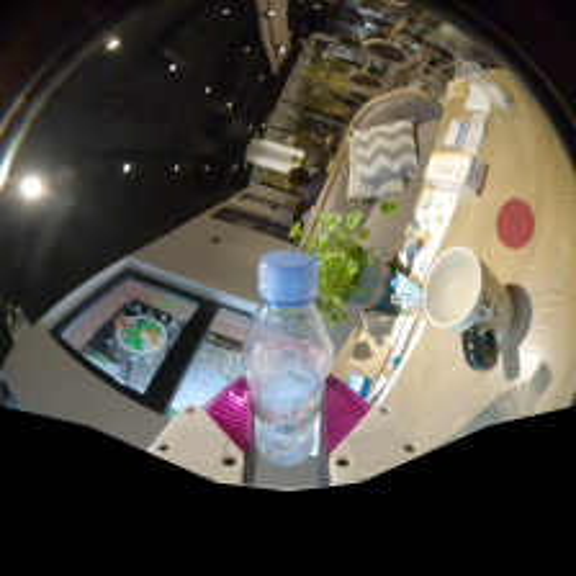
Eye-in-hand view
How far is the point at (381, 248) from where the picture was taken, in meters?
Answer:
1.087 m
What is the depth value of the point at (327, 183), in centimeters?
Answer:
144.8 cm
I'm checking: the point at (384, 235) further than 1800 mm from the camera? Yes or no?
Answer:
no
